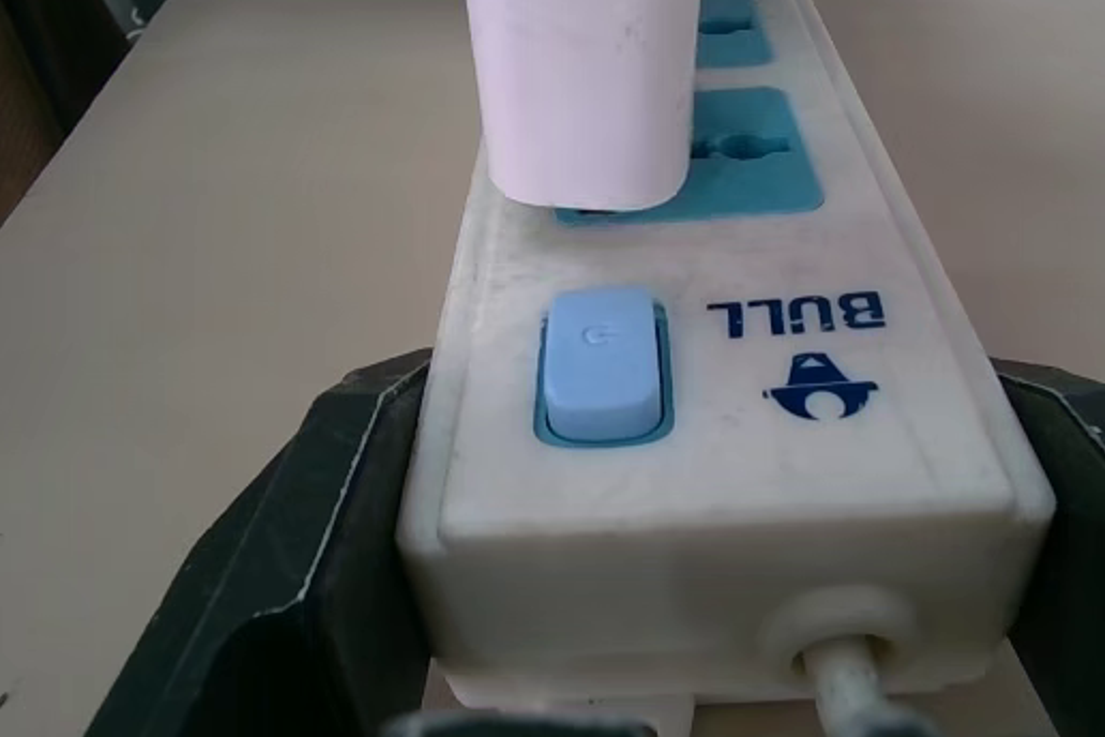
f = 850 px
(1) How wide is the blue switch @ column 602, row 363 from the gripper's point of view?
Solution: 1.1 centimetres
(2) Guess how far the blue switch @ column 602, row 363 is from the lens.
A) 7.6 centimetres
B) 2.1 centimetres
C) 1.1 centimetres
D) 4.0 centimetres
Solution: A) 7.6 centimetres
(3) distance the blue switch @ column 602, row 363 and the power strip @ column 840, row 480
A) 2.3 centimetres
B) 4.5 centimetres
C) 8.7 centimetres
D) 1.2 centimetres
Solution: A) 2.3 centimetres
